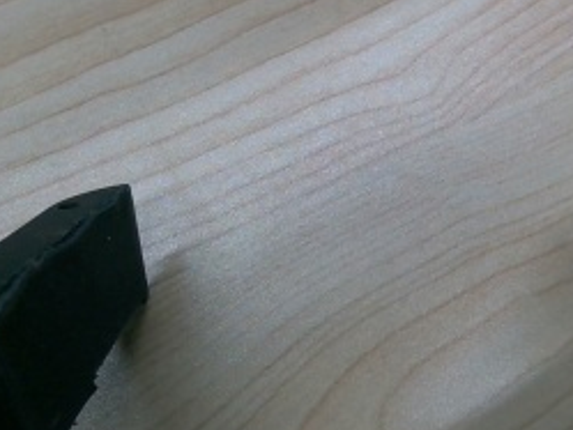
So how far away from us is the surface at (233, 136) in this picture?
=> 11.3 cm.
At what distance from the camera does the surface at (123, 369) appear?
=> 9.7 cm.
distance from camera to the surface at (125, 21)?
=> 12.8 cm.
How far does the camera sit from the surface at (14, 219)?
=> 11.1 cm.
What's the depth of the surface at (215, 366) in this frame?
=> 9.5 cm.
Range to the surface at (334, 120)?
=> 11.2 cm.
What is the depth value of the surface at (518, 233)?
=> 9.8 cm.
